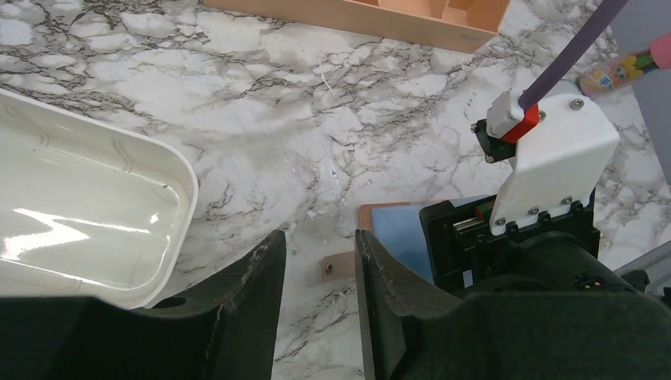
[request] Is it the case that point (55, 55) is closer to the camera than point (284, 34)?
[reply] Yep
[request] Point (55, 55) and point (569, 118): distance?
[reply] Around 34.7 centimeters
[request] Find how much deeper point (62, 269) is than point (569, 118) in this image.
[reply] Around 6.7 centimeters
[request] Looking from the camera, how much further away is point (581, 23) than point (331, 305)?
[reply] Around 25.0 centimeters
